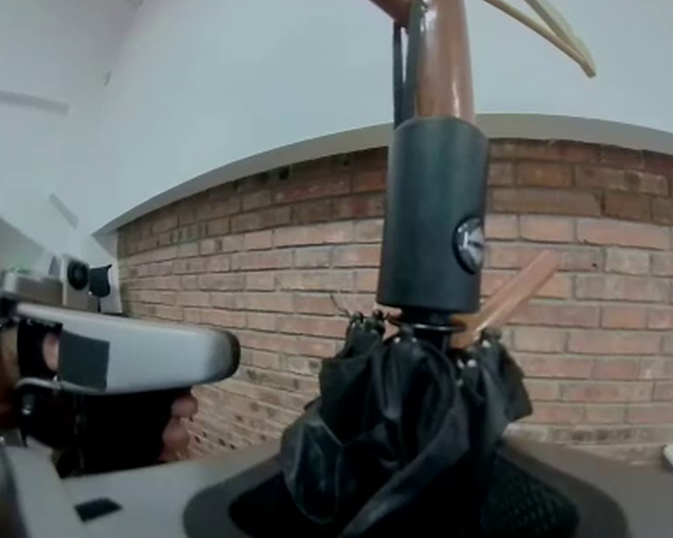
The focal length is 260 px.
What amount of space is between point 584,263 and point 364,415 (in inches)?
22.27

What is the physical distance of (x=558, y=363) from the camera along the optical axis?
0.390 metres

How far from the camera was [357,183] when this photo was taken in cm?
61.0

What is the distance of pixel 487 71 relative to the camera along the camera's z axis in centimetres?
34.4

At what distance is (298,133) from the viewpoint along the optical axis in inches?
20.28

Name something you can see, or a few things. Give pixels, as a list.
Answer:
- coat stand [438,33]

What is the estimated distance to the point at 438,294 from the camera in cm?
8.1

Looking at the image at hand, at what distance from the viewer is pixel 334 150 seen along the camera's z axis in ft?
1.817

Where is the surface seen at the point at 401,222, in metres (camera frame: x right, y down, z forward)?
(0.023, -0.017, 0.092)

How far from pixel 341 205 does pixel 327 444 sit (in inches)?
23.47

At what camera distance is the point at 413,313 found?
8.6cm

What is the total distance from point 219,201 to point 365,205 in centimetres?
51.2

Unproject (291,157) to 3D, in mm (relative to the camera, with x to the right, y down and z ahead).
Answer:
(-106, -254, 593)

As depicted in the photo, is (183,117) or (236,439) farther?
(236,439)

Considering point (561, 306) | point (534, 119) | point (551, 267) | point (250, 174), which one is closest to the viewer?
point (551, 267)

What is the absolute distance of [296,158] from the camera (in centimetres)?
60.4

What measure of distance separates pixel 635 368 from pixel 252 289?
3.313 ft

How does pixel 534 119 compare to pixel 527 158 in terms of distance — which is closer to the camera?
pixel 534 119
